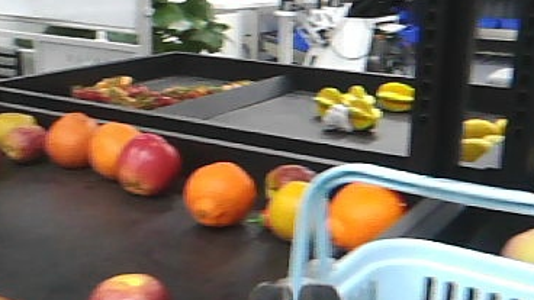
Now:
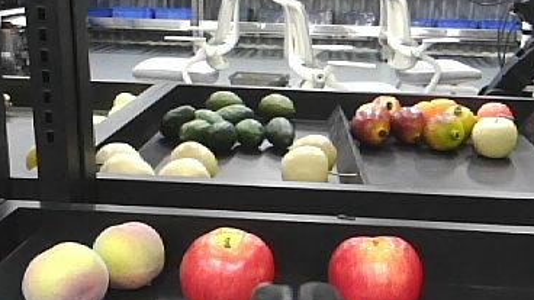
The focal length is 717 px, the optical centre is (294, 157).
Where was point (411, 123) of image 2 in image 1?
out of view
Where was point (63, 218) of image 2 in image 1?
hidden
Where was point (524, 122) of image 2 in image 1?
out of view
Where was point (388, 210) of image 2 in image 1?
out of view
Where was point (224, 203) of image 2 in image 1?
out of view
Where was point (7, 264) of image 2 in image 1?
[475, 239]
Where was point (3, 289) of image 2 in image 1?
hidden
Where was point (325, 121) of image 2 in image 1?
out of view
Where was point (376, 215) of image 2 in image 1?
out of view
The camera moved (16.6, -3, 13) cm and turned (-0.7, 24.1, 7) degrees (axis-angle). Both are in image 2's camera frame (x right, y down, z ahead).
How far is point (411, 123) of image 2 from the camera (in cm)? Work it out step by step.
Same point in image 1: out of view, so can't triangulate
Estimated depth ≈ 140.5 cm
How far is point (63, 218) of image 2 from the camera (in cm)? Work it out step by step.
Same point in image 1: hidden, so can't triangulate
Estimated depth ≈ 85.2 cm
